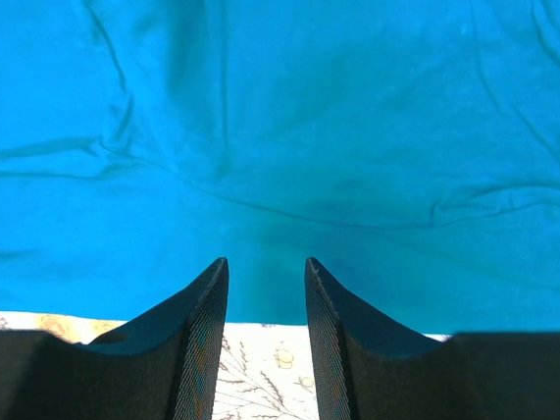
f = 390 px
Checking the spot at pixel (202, 410) against the spot at pixel (337, 260), the one with less depth is the spot at pixel (202, 410).
Checking the spot at pixel (93, 241) against the spot at pixel (339, 200), the one with less depth is the spot at pixel (339, 200).
Checking the spot at pixel (329, 113) against the spot at pixel (34, 70), the one with less depth is the spot at pixel (329, 113).
In camera coordinates, the spot at pixel (146, 39) has a depth of 7 inches.
